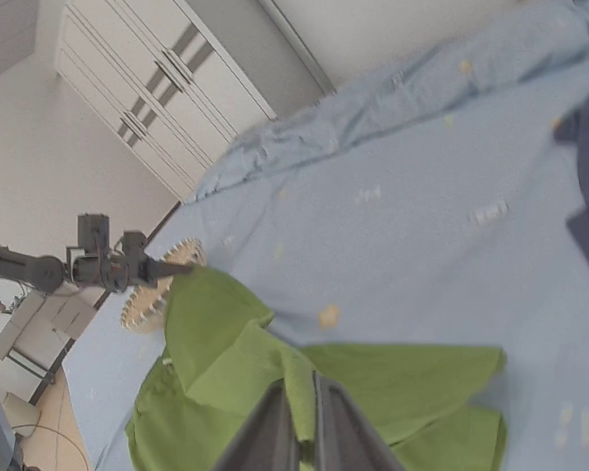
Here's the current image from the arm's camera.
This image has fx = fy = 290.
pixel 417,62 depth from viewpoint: 0.65 m.
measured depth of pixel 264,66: 1.42 m.
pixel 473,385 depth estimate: 0.19 m.
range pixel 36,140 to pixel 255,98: 2.72 m.
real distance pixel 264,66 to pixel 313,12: 0.44 m.
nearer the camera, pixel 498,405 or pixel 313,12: Pixel 498,405.
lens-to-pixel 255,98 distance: 1.42 m.
